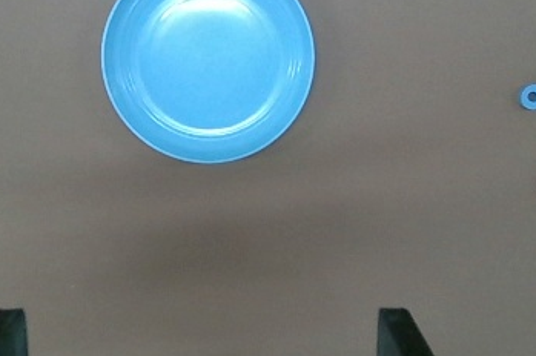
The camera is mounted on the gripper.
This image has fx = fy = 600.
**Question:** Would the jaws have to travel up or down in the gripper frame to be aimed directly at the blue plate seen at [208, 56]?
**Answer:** up

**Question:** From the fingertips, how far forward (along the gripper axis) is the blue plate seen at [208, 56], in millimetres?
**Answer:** 415 millimetres

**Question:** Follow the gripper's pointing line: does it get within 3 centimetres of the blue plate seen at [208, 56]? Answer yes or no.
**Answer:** no

